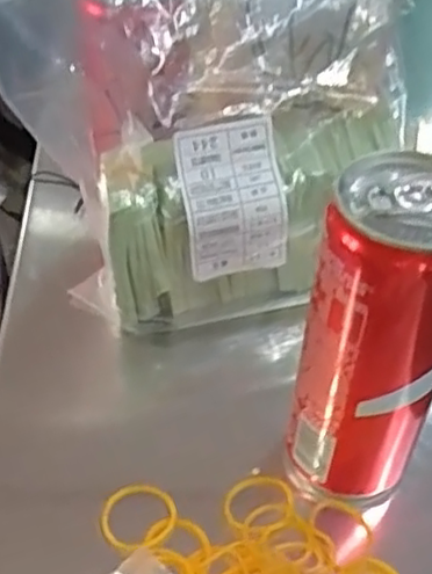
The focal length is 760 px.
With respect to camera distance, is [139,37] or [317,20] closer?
[139,37]

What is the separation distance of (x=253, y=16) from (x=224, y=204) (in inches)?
3.67

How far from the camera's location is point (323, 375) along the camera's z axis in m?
0.300

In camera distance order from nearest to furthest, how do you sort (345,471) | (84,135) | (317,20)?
(345,471), (84,135), (317,20)

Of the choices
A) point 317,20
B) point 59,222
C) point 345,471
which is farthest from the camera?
point 59,222

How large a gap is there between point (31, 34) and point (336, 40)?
0.157 m

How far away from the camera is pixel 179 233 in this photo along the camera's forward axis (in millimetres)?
383

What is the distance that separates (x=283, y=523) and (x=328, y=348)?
8.7 centimetres

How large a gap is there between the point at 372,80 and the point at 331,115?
1.16 inches

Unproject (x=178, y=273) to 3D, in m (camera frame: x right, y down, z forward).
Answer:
(-0.020, -0.007, 0.393)

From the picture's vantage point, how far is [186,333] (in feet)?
1.384

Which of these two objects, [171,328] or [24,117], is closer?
[24,117]

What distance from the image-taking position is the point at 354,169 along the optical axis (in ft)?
0.896

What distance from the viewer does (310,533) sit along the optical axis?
1.079ft

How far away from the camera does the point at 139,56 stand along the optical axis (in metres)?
0.370

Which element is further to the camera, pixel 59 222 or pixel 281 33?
pixel 59 222

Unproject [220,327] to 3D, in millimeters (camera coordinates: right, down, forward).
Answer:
(2, 23, 424)

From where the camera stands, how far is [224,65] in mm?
383

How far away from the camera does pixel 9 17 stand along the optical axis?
1.156 feet

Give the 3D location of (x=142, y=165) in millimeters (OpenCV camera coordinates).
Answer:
(-35, -57, 368)

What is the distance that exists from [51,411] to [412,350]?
0.294 metres

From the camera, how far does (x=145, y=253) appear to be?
388 millimetres

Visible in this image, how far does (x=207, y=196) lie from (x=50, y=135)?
79 mm
